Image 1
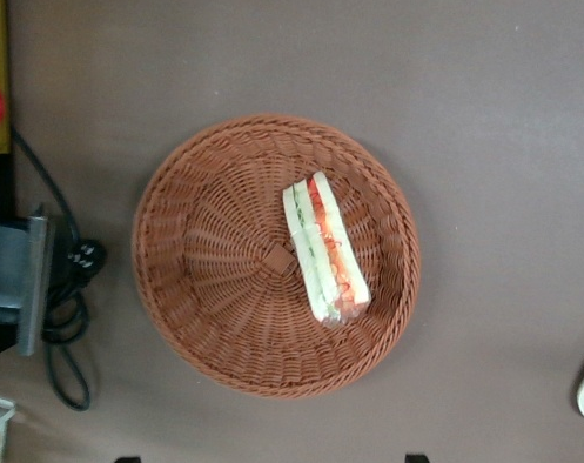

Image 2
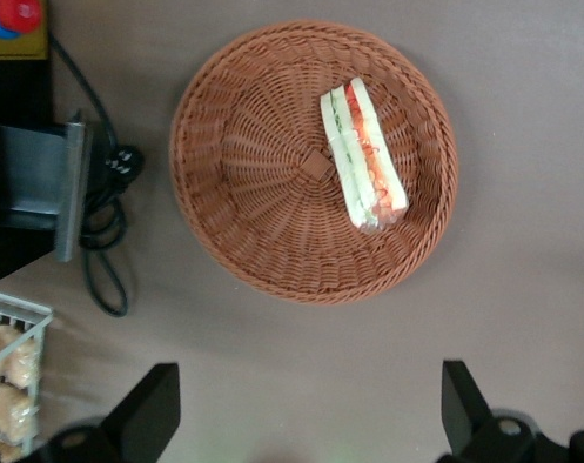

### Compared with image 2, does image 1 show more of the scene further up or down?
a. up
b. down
a

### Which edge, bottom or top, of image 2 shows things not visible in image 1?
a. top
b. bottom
b

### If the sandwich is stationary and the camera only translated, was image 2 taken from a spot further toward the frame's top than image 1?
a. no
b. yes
a

